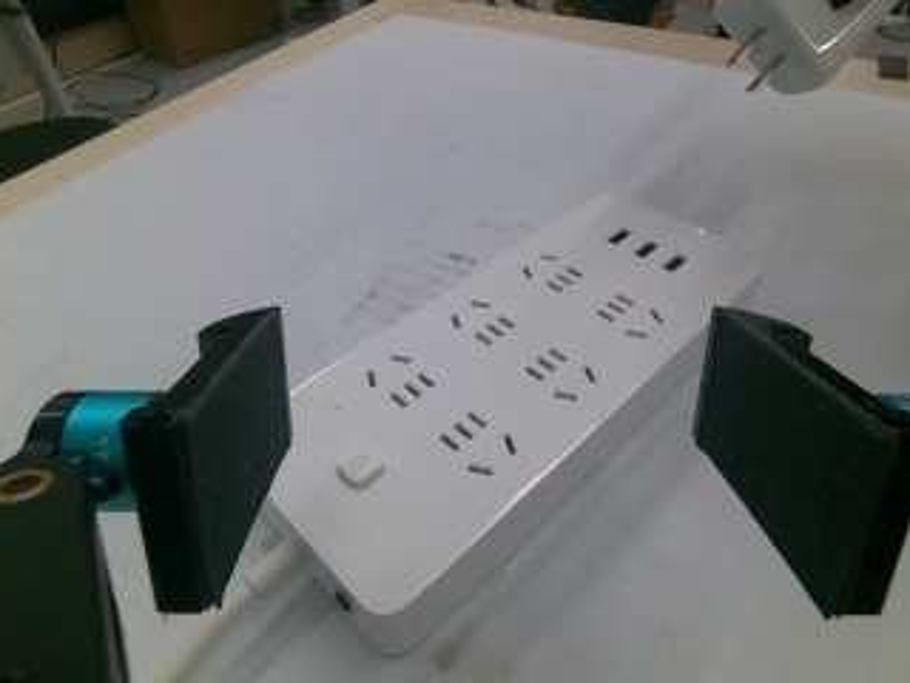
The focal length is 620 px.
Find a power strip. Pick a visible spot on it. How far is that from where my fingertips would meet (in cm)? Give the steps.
Where the fingertips would meet: pixel (493, 352), depth ~ 11.2 cm
Power strip: pixel (462, 422), depth ~ 20.6 cm
Ahead = object depth - fingertip depth = 20.6 - 11.2 = 9.4 cm
Right of the fingertips ~ -0.2 cm
Down from the fingertips ~ 2.5 cm
Total distance = sqrt(ahead**2 + right**2 + down**2) = sqrt(9.4**2 + (-0.2)**2 + 2.5**2) = 9.7 cm
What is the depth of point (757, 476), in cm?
9.1
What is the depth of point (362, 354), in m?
0.231
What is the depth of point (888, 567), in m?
0.072
